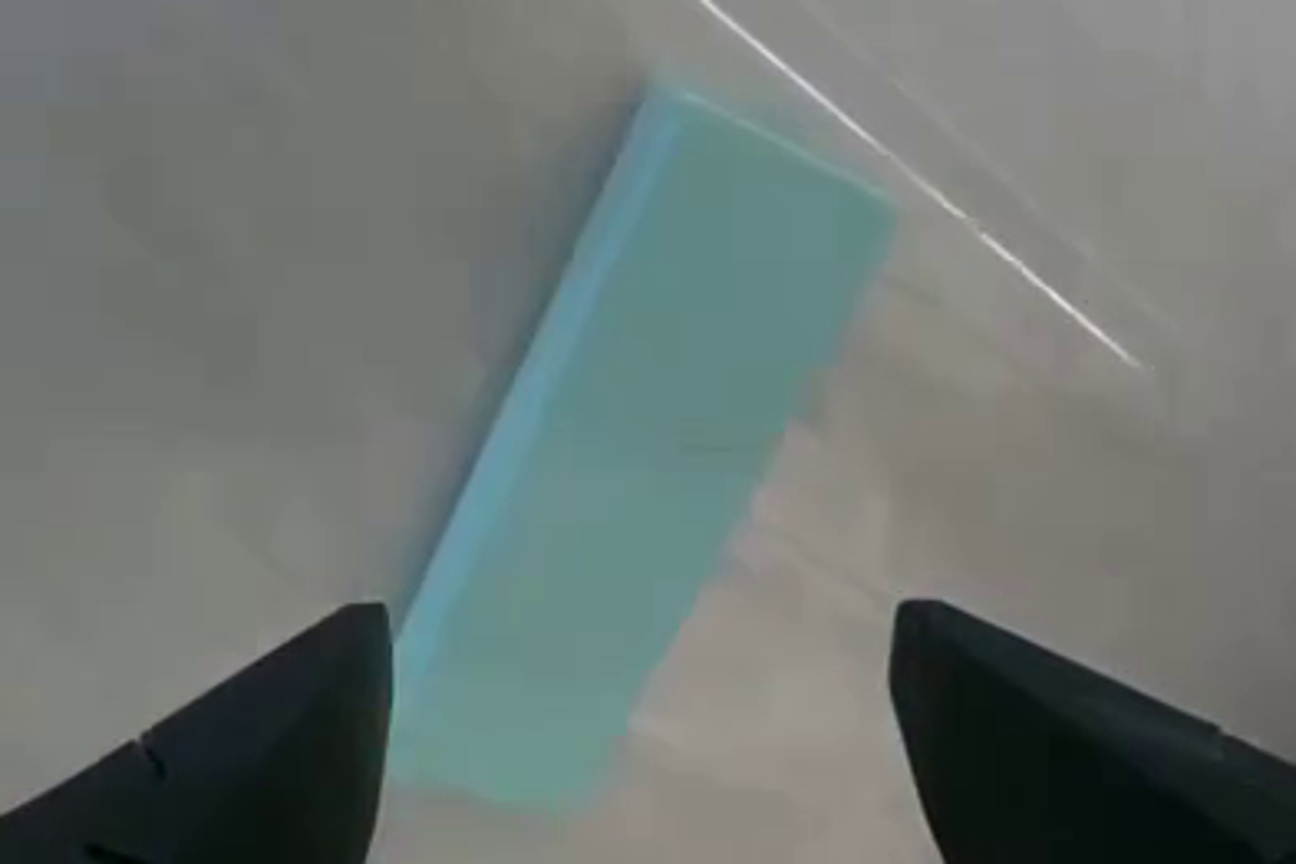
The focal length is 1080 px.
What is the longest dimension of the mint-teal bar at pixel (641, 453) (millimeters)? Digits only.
105
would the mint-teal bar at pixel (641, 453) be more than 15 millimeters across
Yes
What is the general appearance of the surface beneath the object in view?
The surface is a plain, greyish expanse with faint, uneven variations in tone.
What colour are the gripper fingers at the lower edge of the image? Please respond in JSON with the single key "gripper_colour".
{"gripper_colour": "black"}
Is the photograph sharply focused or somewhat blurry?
The photograph is somewhat blurry, with soft edges and little fine detail.
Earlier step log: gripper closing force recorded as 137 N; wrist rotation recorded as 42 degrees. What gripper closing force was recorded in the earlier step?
The recorded gripper closing force was 137 N.
